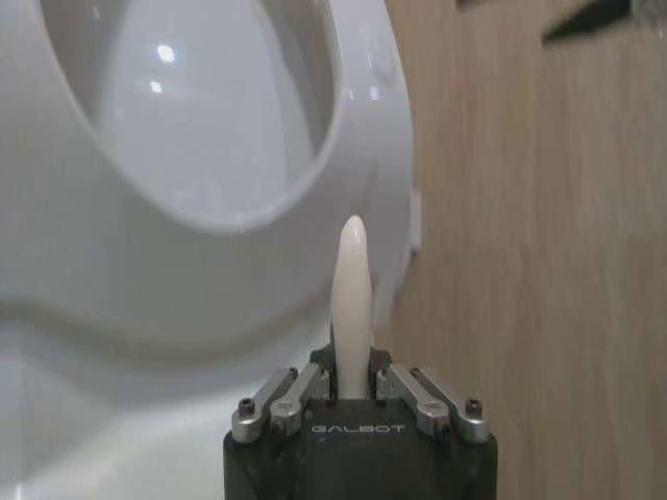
The toilet brush @ (x=352, y=302) — depth (millimeters)? 177 mm
camera to the spot at pixel (x=420, y=127) distance pls
(in millimeters) 677 mm
How far apart are the toilet brush @ (x=352, y=302) and the spot at pixel (x=496, y=308) in real space, point to point (millimeters)? 450 mm
